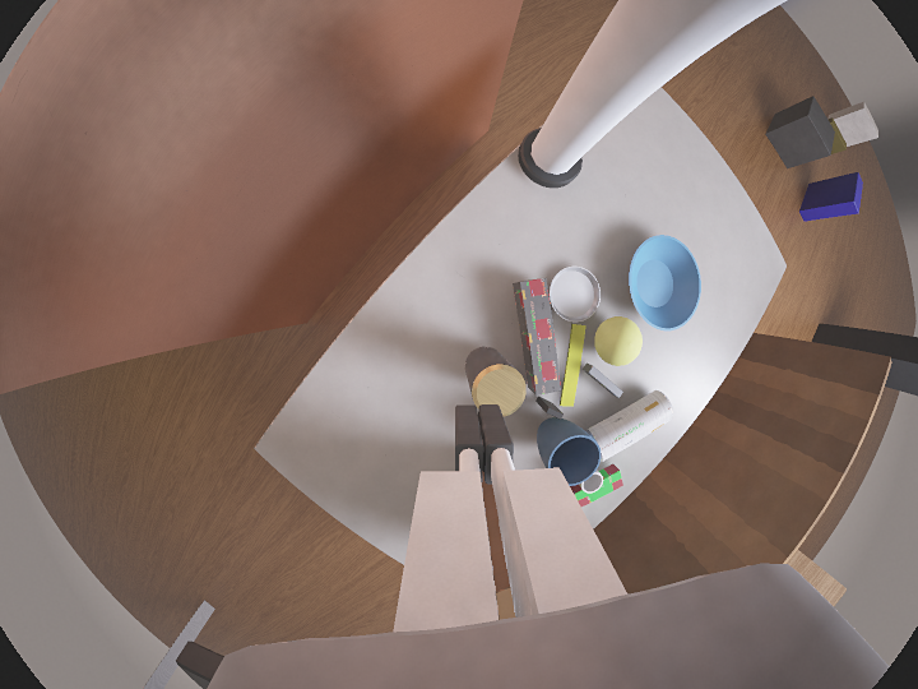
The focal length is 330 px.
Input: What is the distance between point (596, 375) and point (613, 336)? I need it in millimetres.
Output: 68
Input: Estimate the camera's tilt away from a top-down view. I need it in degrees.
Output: 8
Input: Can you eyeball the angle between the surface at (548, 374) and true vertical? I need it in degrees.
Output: 90
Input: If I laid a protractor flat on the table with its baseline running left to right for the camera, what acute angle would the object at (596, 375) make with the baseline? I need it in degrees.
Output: 37
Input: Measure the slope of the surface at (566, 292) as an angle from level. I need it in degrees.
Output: 0
